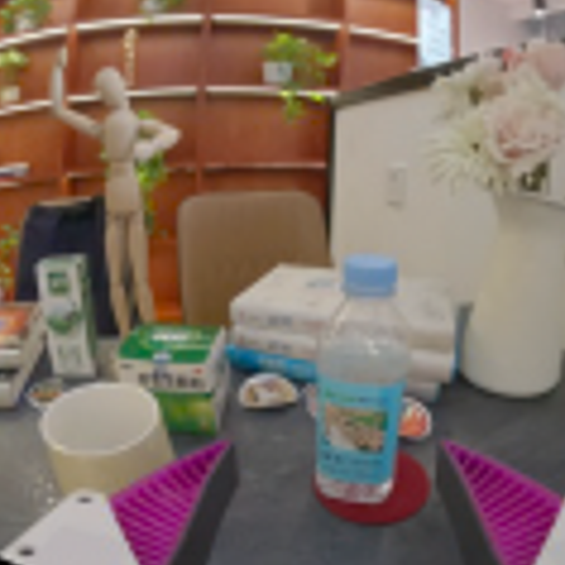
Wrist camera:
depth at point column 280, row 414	0.382 metres.
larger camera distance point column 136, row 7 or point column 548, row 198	Point column 136, row 7.
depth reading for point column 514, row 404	0.366 metres.
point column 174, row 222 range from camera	2.398 metres.
